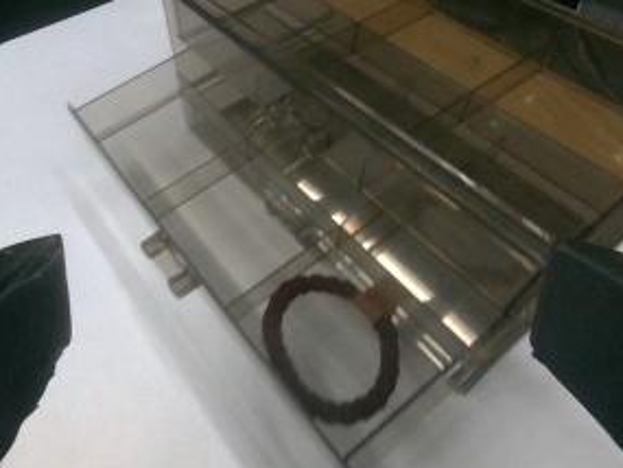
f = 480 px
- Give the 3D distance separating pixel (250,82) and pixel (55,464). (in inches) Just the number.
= 7.8
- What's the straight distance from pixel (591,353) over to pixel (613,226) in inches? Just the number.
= 3.7
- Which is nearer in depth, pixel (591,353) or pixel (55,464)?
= pixel (591,353)
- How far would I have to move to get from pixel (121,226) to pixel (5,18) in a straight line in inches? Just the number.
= 11.7
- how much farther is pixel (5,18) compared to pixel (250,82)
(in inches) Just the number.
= 7.2
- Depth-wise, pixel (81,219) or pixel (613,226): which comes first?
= pixel (613,226)
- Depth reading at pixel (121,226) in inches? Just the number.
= 10.8
